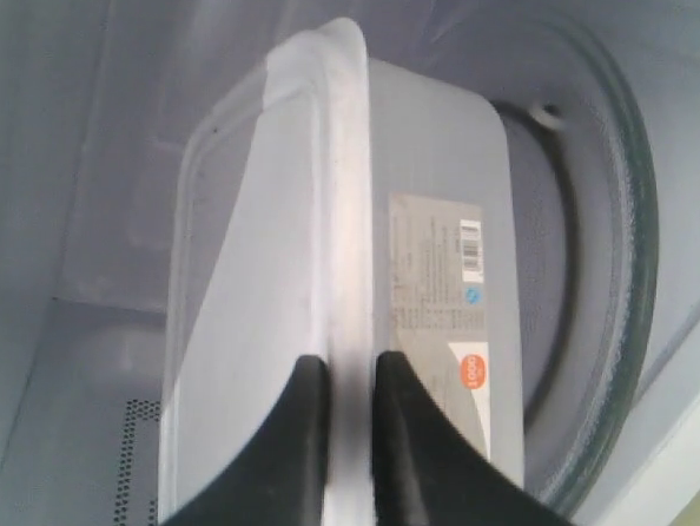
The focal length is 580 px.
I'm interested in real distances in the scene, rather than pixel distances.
what is distance between the point at (338, 129) and the point at (44, 405)
Use a full sentence.
=> Measured point to point, the point at (338, 129) and the point at (44, 405) are 29.2 cm apart.
Can you tell how far the point at (338, 129) is from the camera? Use a full sentence.
=> The point at (338, 129) lies at roughly 12.2 cm from the camera.
What's the depth to the point at (136, 402)? Use a full sentence.
=> The point at (136, 402) lies at roughly 37.7 cm from the camera.
Which one is closer to the lens, the point at (504, 481) or the point at (327, 382), in this image? Use a full sentence.
=> Comparing how far the point at (504, 481) and the point at (327, 382) are from the camera, the nearer is the point at (504, 481).
Which is nearer to us in this shot, the point at (44, 405) or the point at (677, 185)? Use a full sentence.
=> Looking at the point at (44, 405) and the point at (677, 185), the camera sits closer to the point at (677, 185).
Is the point at (357, 136) more distant from the camera than 5 cm? Yes or no?
=> Yes
distance the point at (357, 136) and the point at (504, 481)
Use a full sentence.
=> From the point at (357, 136) to the point at (504, 481) it is 7.4 cm.
